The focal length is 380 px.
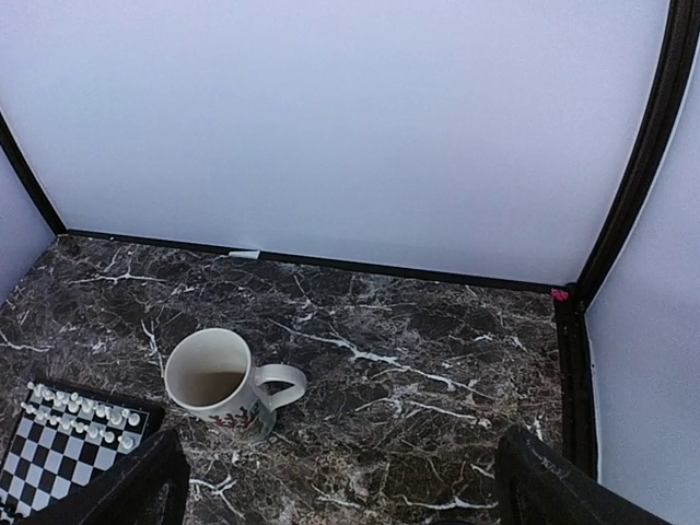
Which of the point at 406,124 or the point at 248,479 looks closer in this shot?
the point at 248,479

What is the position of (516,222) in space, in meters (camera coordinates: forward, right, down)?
(0.492, 0.252, -0.058)

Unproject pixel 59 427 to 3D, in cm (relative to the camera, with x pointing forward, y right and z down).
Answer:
(41.0, -41.4, 24.2)

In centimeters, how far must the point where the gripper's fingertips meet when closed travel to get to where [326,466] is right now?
34.5

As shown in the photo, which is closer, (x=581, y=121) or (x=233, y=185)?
(x=581, y=121)

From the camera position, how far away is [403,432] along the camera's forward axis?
0.408 meters

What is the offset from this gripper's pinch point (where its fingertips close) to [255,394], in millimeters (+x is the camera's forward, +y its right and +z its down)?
(254, -83, 76)

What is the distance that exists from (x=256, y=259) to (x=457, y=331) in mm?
352

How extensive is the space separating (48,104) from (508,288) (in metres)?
0.899

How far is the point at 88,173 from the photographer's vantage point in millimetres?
646

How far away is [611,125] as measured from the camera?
0.348 metres

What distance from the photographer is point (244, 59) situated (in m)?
0.418

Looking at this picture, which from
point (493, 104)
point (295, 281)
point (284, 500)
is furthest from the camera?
point (295, 281)

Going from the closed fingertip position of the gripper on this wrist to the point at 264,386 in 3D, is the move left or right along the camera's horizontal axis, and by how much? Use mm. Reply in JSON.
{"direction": "left", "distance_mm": 80}

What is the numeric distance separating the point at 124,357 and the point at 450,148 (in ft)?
1.862

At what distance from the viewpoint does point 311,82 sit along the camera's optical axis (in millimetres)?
426

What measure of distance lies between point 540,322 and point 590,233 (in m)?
0.150

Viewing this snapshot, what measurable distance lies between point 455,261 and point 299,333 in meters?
0.266

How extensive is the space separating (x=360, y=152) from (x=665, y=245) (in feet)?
1.344

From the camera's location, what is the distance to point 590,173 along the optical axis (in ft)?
1.320

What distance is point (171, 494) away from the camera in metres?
0.084

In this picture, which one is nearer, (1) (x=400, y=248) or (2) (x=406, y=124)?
(2) (x=406, y=124)

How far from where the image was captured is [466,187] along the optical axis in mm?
477

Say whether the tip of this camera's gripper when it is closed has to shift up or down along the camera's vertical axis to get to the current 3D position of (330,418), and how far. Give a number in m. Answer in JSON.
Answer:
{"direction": "down", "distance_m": 0.136}

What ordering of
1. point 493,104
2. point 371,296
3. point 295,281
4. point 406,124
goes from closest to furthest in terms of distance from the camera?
point 493,104, point 406,124, point 371,296, point 295,281

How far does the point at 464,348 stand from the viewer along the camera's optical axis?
0.476 metres

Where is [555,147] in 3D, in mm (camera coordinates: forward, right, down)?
(396, 265, -143)
